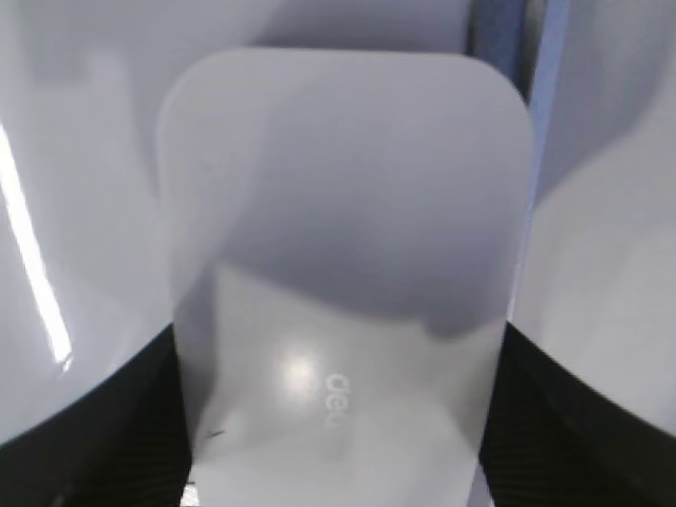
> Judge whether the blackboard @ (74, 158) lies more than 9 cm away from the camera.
Yes.
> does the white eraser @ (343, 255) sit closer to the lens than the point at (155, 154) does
Yes.
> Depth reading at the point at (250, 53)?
7.9 cm.
